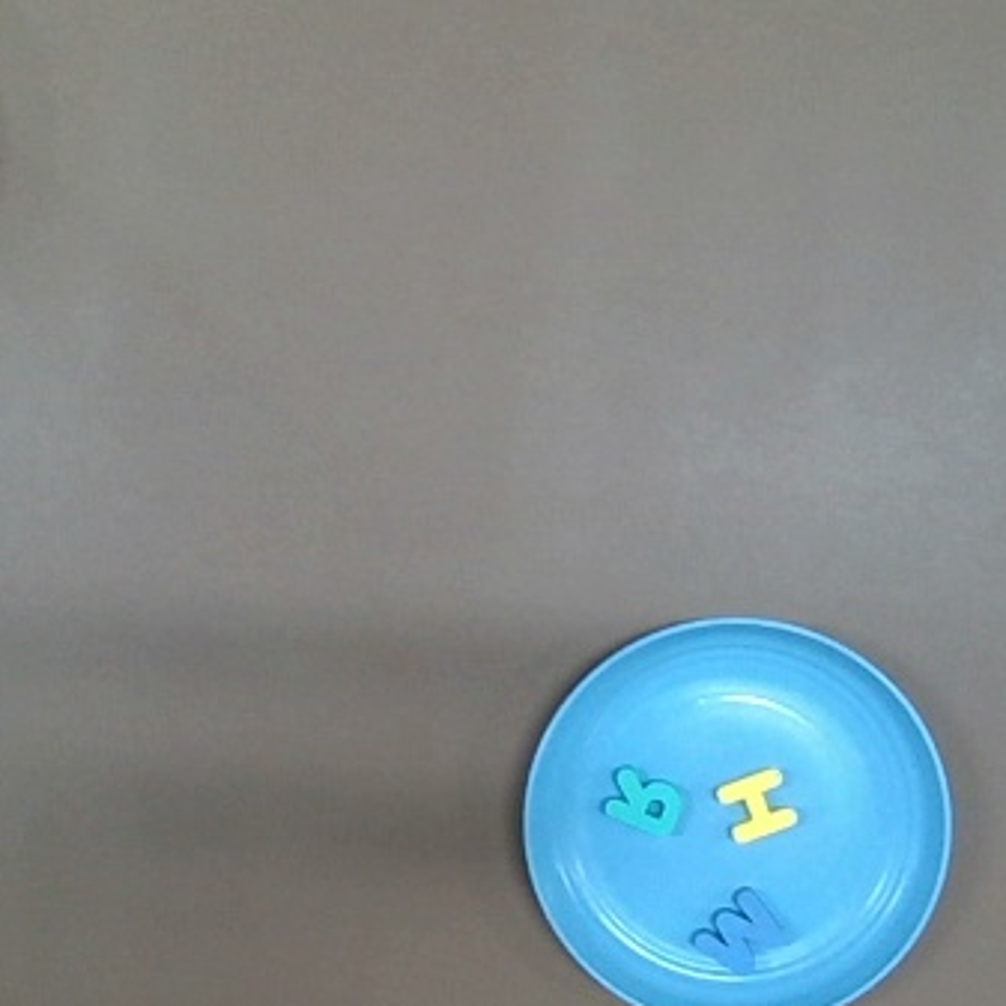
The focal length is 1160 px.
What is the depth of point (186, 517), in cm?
57.3
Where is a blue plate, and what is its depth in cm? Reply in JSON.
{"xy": [735, 786], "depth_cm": 55.2}
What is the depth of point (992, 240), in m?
0.527
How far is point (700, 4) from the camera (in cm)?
52.9
